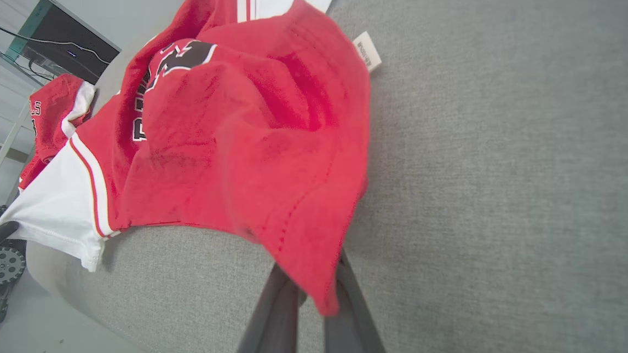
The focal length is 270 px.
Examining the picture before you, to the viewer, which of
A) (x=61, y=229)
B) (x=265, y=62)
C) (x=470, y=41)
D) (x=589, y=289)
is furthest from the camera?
(x=61, y=229)

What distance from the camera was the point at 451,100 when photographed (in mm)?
128

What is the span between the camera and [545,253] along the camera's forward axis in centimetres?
9.2

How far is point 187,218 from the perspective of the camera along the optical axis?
19.0cm

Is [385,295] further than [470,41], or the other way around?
[470,41]

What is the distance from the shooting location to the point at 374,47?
164mm

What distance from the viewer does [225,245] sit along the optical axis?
167 millimetres

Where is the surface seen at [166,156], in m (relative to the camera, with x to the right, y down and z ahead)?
(-0.104, -0.014, 0.188)

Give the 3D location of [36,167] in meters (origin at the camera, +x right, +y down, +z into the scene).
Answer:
(-0.432, -0.015, 0.396)

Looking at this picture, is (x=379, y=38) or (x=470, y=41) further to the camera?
(x=379, y=38)

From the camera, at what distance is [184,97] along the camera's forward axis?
0.173 metres

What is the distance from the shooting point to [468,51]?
0.134 metres

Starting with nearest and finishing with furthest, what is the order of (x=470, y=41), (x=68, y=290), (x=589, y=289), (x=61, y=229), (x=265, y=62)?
1. (x=589, y=289)
2. (x=470, y=41)
3. (x=265, y=62)
4. (x=61, y=229)
5. (x=68, y=290)

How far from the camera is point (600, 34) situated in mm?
110

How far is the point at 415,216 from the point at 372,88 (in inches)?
3.00

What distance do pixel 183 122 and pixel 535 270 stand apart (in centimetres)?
19.7

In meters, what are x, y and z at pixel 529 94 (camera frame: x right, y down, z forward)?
(0.089, -0.034, 0.114)

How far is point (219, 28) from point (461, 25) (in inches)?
6.46

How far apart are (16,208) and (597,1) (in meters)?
0.453

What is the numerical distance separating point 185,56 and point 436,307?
20.8 cm

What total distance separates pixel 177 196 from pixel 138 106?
3.88 inches

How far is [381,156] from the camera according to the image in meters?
0.135

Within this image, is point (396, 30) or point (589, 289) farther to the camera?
point (396, 30)
